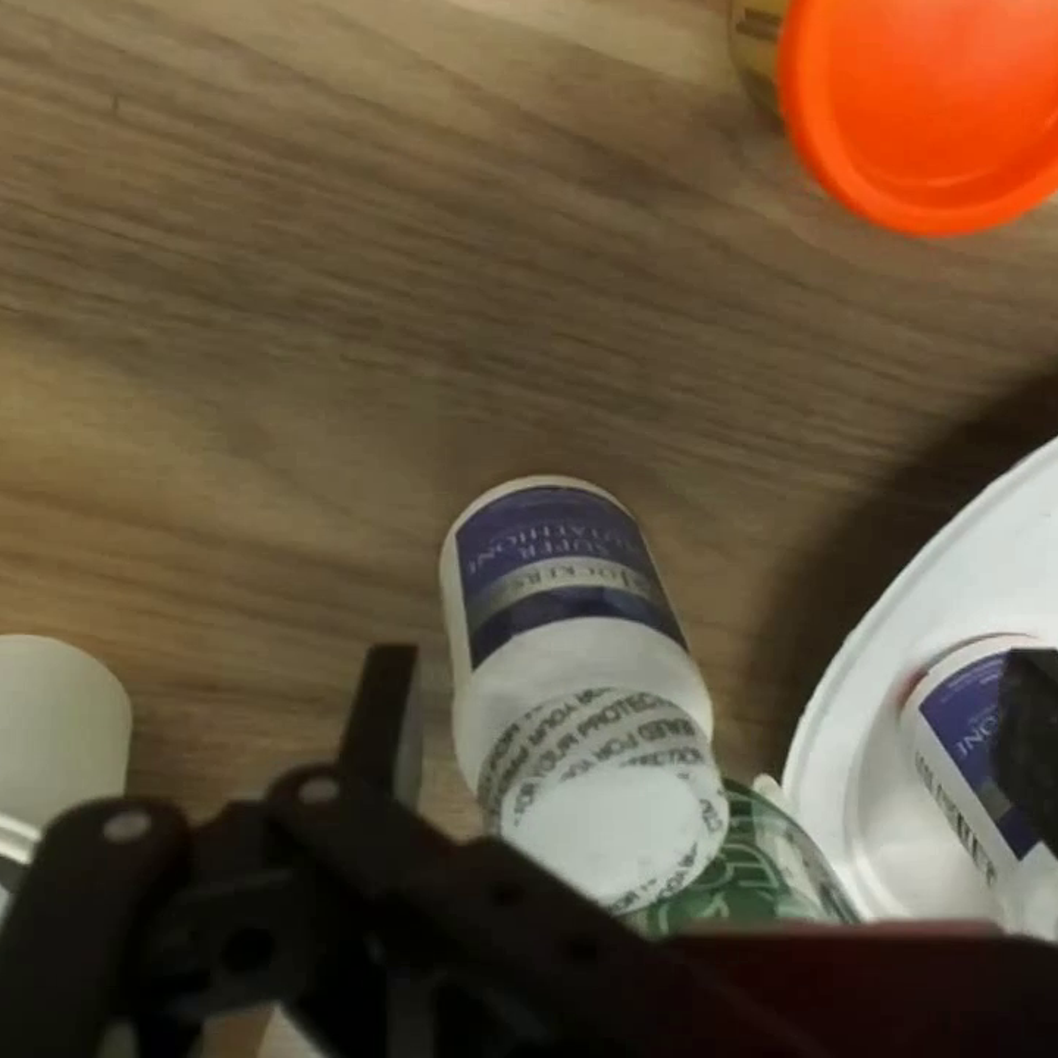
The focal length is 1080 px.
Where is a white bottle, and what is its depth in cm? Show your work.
Pixel: (578, 669)
Endpoints: (454, 746), (688, 648)
Span in pixels = √((688 − 454)² + (746 − 648)²) = 254 px
Real span ≈ 4.4 cm
Depth = focal length × real span ÷ span in pixels = 1080 × 4.4 ÷ 254 = 18.7 cm
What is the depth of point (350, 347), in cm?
21.3
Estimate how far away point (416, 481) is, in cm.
23.0
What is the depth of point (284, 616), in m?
0.24
